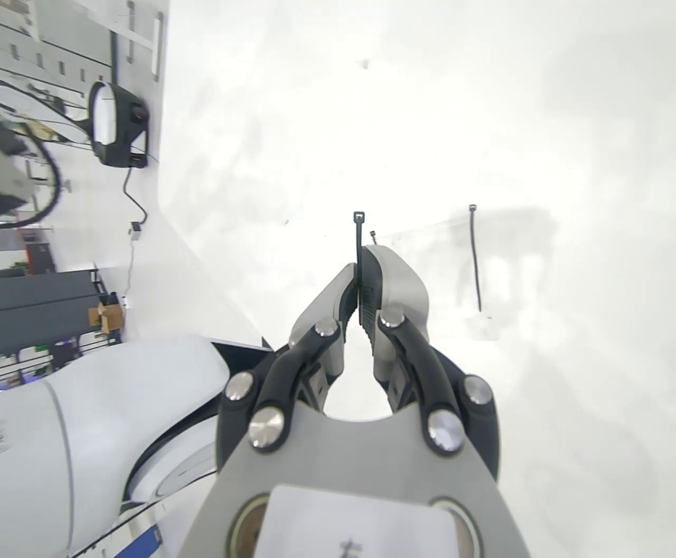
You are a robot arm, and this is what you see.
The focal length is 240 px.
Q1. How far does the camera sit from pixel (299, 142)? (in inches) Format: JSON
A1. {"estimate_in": 12}

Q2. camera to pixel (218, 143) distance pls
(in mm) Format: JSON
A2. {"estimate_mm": 415}

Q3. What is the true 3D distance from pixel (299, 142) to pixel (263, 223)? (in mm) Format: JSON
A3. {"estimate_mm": 135}

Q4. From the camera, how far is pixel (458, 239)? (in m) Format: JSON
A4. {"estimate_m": 0.21}

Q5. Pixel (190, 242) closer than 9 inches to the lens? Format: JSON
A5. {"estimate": false}

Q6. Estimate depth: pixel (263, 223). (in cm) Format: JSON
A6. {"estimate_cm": 37}

